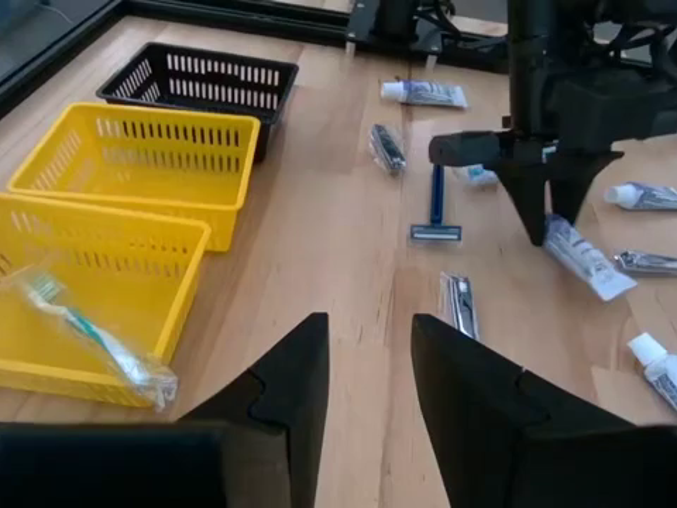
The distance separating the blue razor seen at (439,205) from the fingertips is thirty-one centimetres.
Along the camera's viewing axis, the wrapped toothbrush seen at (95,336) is twenty-three centimetres out.
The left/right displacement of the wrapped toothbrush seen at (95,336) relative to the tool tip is thirteen centimetres left.
